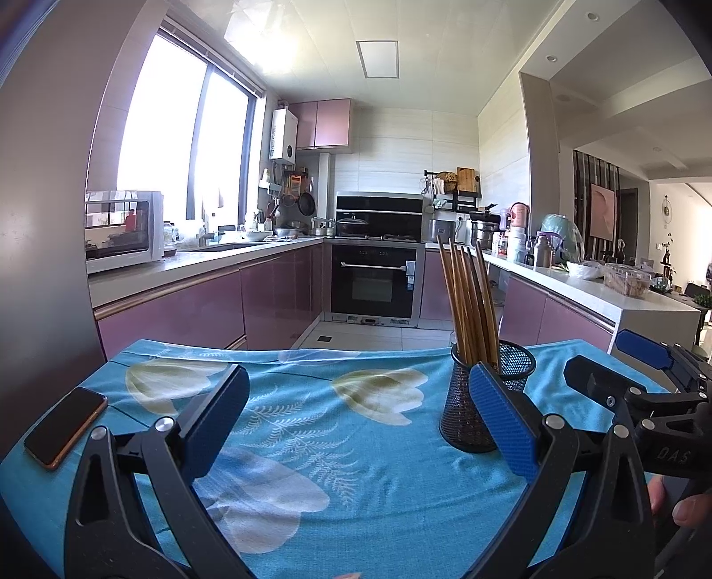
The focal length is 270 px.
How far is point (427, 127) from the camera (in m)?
2.591
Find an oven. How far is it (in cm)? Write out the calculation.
Location: (377, 278)
Endpoints: (330, 280), (422, 285)
Size in pixels = √((422 - 330)² + (285 - 280)²) = 92 px
True size ≈ 83.1 cm
Depth = focal length × true size / size in pixels = 270 × 83.1 / 92 = 243.9 cm
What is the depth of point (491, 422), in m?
0.087
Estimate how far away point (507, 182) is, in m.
1.881
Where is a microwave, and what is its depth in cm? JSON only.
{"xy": [137, 234], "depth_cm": 66.6}
